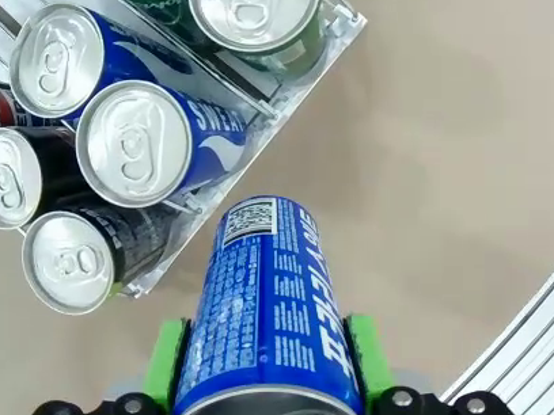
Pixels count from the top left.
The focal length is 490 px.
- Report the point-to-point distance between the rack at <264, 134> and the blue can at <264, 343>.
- approximately 223 mm
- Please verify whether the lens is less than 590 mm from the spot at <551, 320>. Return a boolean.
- true
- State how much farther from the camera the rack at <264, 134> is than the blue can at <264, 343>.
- approximately 208 mm
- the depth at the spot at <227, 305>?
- approximately 132 mm
